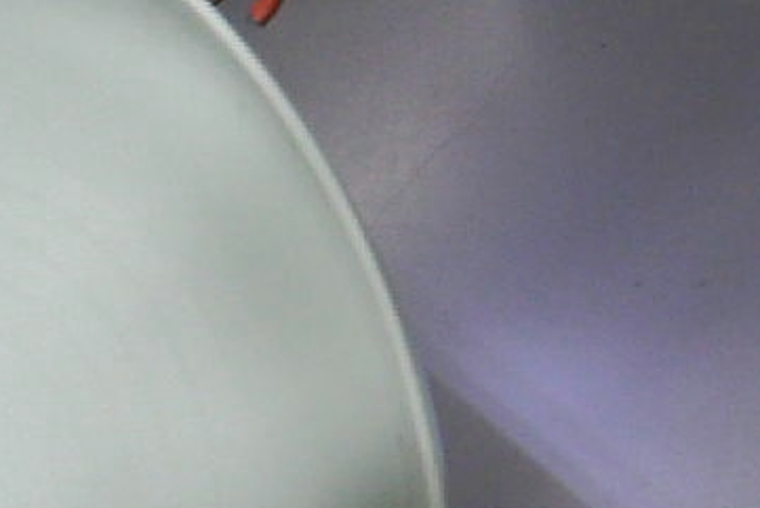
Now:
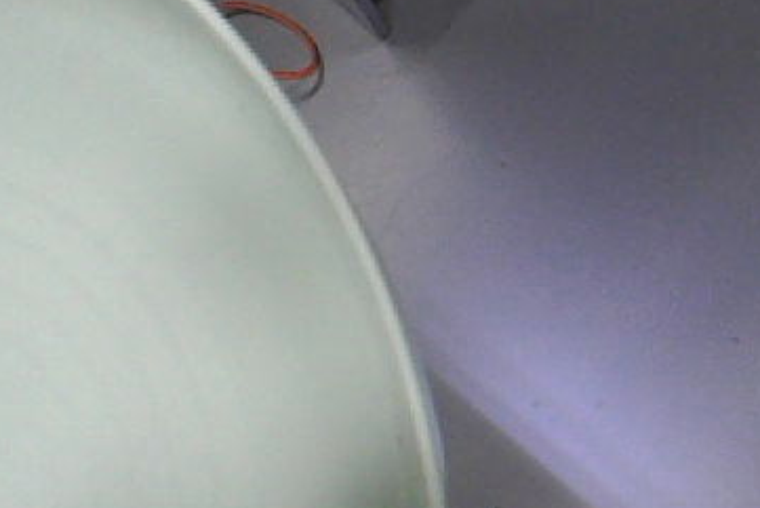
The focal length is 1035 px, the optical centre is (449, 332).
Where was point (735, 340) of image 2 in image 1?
out of view
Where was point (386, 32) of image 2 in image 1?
out of view
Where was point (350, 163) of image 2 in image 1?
[443, 46]
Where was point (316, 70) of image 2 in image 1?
out of view
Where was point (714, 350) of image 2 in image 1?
out of view
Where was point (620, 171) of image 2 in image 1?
[722, 48]
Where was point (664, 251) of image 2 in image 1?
out of view
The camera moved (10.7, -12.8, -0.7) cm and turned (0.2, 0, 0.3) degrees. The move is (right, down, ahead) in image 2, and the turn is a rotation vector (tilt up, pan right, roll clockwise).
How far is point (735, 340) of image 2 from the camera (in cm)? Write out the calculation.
Same point in image 1: out of view, so can't triangulate
Depth ≈ 106.8 cm
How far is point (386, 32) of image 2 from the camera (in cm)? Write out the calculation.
Same point in image 1: out of view, so can't triangulate
Depth ≈ 121.8 cm
